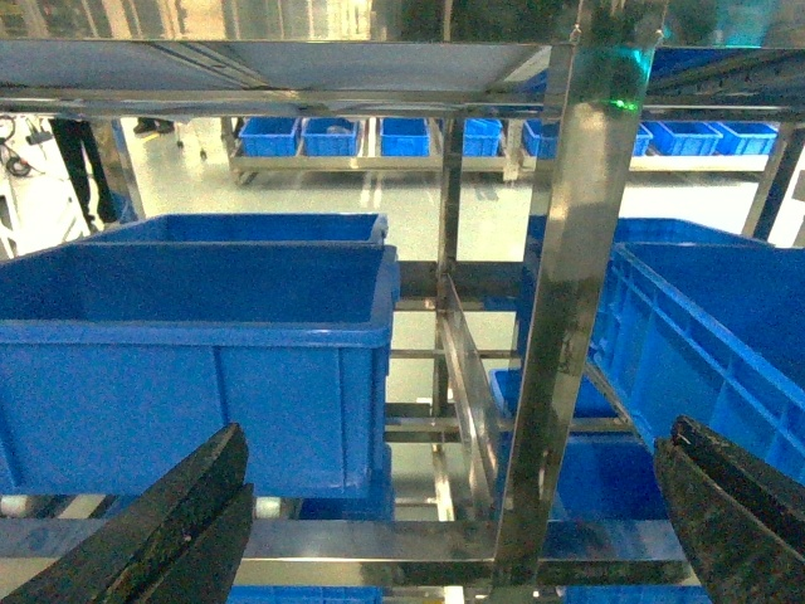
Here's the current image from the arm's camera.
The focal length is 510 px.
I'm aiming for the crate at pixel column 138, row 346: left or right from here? Left.
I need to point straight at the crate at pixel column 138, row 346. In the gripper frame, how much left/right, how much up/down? 22.6 cm left, 15.6 cm down.
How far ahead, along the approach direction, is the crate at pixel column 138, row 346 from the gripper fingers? 26.0 cm.
